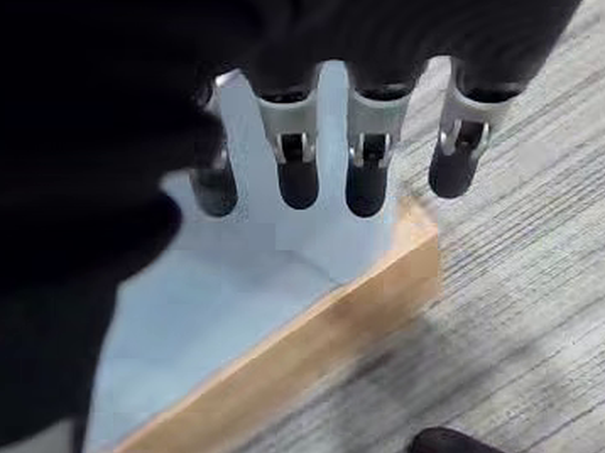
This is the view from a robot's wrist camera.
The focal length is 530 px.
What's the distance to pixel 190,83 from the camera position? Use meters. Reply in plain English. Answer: The distance from the camera to pixel 190,83 is 0.062 m.
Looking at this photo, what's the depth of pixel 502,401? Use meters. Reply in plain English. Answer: In camera coordinates, pixel 502,401 has a depth of 0.579 m.
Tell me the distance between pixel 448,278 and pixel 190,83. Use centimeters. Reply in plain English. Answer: The direct distance between pixel 448,278 and pixel 190,83 works out to 61.6 cm.
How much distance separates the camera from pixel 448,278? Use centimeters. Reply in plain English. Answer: Pixel 448,278 lies at roughly 64.3 cm from the camera.
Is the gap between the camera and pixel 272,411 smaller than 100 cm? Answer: Yes
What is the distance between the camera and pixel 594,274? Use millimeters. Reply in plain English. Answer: Pixel 594,274 lies at roughly 605 mm from the camera.
